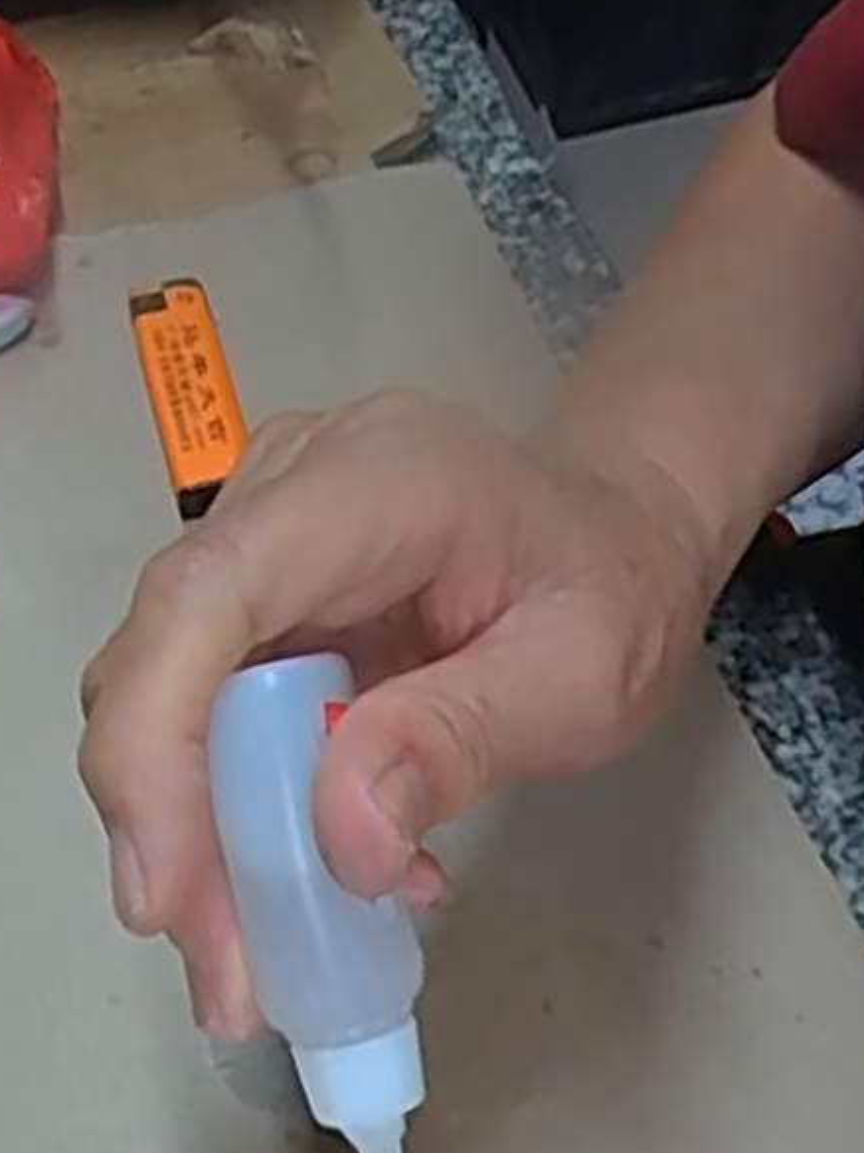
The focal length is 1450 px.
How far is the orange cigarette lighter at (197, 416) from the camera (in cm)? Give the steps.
Endpoints: (152, 288), (209, 508)
Physical size ≈ 6.2 cm
Apparent size = √((209 - 152)² + (508 - 288)²) = 227 px
Distance = focal length × physical size / apparent size = 1450 × 6.2 / 227 = 39.6 cm
